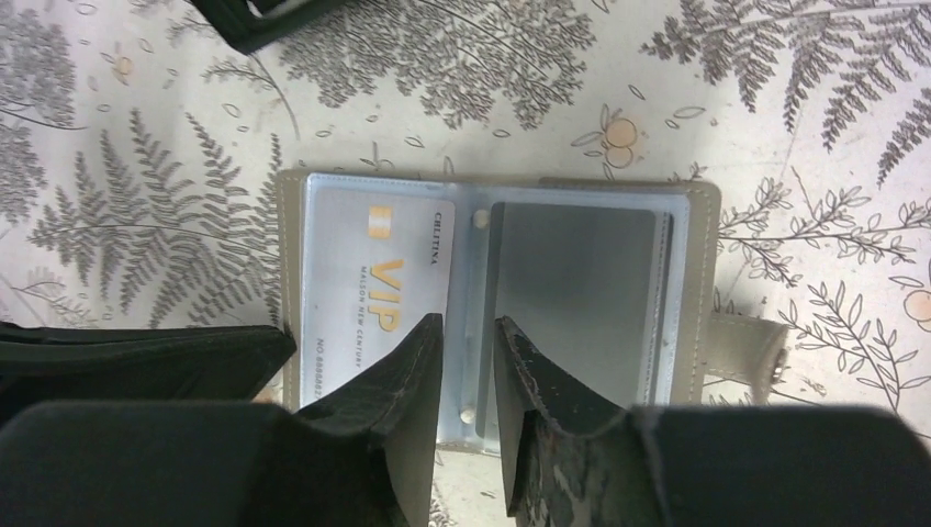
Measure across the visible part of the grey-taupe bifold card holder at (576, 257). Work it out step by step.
True span ≈ 17.8 cm
Edges: (284, 309), (769, 322)
Span in pixels = √((769 - 284)² + (322 - 309)²) = 485 px
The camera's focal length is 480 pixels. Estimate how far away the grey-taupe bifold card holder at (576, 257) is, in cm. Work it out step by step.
Depth = focal length × true span / span in pixels = 480 × 17.8 / 485 = 17.6 cm
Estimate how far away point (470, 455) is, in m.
0.182
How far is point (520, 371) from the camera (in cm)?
9.7
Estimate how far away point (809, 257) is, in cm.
14.9
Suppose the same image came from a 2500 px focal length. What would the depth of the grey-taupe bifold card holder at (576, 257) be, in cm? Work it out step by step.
Depth = focal length × true span / span in pixels = 2500 × 17.8 / 485 = 91.8 cm
